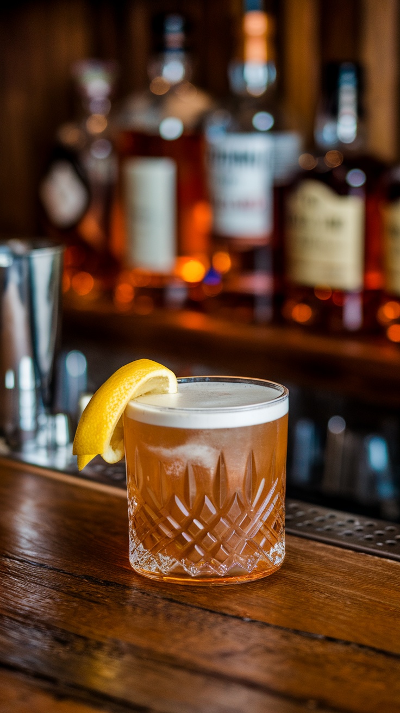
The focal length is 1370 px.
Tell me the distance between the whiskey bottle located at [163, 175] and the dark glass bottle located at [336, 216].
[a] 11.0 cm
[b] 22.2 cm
[b] 22.2 cm
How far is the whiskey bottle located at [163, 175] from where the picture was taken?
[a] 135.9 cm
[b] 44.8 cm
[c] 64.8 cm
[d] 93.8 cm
[a] 135.9 cm
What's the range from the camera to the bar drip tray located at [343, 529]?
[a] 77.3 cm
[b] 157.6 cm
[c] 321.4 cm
[a] 77.3 cm
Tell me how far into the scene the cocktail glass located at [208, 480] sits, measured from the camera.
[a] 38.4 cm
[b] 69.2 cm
[b] 69.2 cm
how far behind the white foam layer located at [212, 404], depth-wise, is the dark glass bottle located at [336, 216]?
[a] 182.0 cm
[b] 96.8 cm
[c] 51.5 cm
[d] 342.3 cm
[c] 51.5 cm
